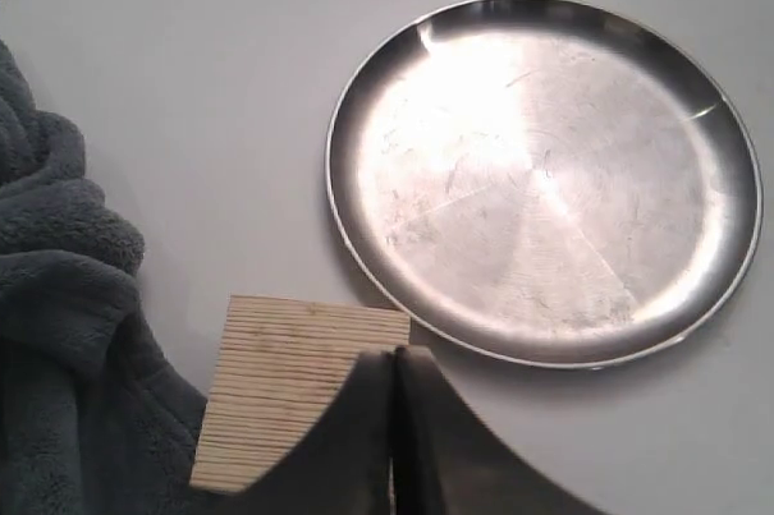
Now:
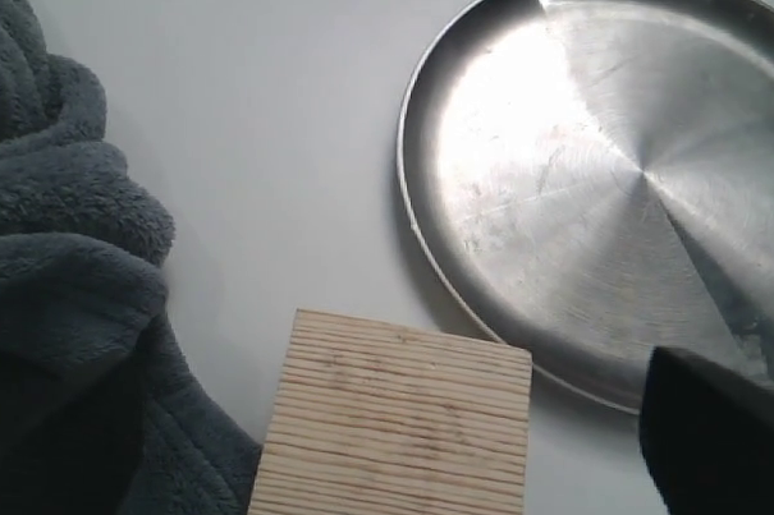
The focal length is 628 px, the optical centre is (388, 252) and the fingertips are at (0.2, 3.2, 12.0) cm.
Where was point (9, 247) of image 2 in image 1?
[12, 262]
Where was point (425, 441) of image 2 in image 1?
[329, 384]
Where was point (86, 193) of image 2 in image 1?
[68, 220]
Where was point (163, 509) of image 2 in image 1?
[143, 457]
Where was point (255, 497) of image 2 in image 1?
[203, 433]
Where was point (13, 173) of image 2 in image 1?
[11, 208]
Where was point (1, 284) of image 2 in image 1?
[7, 288]
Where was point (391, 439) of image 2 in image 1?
[304, 385]
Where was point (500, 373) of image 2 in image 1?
[386, 331]
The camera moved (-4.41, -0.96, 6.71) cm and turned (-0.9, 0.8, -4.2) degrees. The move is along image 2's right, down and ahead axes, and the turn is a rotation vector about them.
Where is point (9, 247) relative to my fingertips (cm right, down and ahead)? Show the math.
In image 1: (12, 262)
Lens distortion: small
With the camera's turn undone = (12, 262) rotated by (0.9, -0.8, 4.2) degrees = (1, 224)
Disparity in y = 224 - 247 = -23 px
Pixels from centre = 224 - 252 = -28 px
Depth = (focal length · move down - pixels from centre · move ahead) / disparity = (628 · (-0.96) - (-28) · 6.71) / (-23) = (-602.88 - (-187.88)) / (-23) = -415 / (-23) = 18.0 cm
Right of the camera ≈ -10.7 cm
Down from the camera ≈ -0.2 cm
Offset = (right, down, depth) - fingertips = (-10.7, -0.2, 18.0) - (0.2, 3.2, 12.0) = (-10.9, -3.4, 6.0) cm
Is that point where the fingertips would close? no
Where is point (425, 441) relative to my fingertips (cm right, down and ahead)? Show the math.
In image 1: (329, 384)
Lens distortion: small
With the camera's turn undone = (329, 384) rotated by (0.9, -0.8, 4.2) degrees = (311, 369)
Disparity in x = 311 - 425 = -114 px
Pixels from centre = 311 - 388 = -77 px
Depth = (focal length · move right - pixels from centre · move ahead) / disparity = (628 · (-4.41) - (-77) · 6.71) / (-114) = (-2769.48 - (-516.67)) / (-114) = -2252.81 / (-114) = 19.8 cm
Right of the camera = (x - centre x) · depth / focal length = (425 - 388) · 19.8 / 628 = 1.2 cm
Down from the camera = (y - centre y) · depth / focal length = (441 - 252) · 19.8 / 628 = 6.0 cm
Offset = (right, down, depth) - fingertips = (1.2, 6.0, 19.8) - (0.2, 3.2, 12.0) = (1.0, 2.8, 7.8) cm
Is that point where the fingertips would close? no
